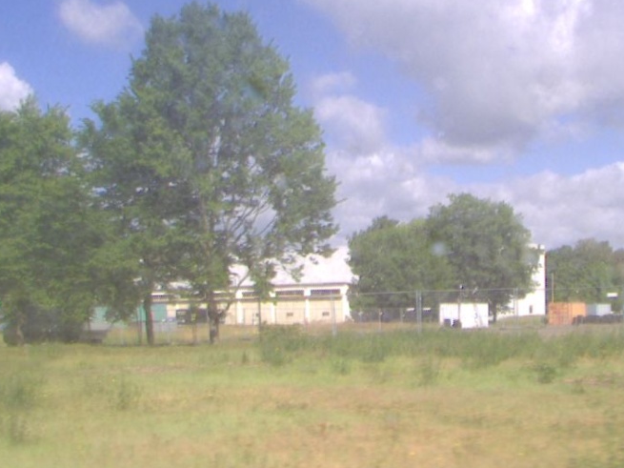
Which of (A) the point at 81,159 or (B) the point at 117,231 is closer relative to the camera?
(B) the point at 117,231

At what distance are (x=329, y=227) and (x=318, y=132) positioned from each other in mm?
3278

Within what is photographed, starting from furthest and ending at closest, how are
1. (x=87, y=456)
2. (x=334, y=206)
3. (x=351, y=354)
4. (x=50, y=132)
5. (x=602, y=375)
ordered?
(x=50, y=132) > (x=334, y=206) > (x=351, y=354) > (x=602, y=375) > (x=87, y=456)

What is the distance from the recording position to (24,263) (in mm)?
35274

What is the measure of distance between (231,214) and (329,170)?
14.8ft

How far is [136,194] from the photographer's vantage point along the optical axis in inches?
1358

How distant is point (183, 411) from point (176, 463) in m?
4.87

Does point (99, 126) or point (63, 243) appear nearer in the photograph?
point (99, 126)

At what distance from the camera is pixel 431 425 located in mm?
11717

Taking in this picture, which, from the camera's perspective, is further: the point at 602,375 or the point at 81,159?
the point at 81,159

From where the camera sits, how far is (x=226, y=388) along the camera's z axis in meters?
17.2

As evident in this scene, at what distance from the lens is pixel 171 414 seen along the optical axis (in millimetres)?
13676

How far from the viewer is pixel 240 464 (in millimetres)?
8666

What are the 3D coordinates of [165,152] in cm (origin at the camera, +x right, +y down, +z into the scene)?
(-443, -236, 2909)

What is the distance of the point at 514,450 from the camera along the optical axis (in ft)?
31.1

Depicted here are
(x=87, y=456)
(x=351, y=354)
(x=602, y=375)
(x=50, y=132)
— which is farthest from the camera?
(x=50, y=132)

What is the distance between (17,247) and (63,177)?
16.8 feet

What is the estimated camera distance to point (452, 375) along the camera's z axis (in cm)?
1801

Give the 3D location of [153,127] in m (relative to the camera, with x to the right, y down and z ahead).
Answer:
(-4.88, -3.13, 29.80)

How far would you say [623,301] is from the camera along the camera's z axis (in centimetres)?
2773

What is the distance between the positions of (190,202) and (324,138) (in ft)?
17.3

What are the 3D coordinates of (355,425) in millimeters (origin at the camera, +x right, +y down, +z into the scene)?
(561, 2341, 11741)

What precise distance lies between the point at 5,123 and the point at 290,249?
13193 mm
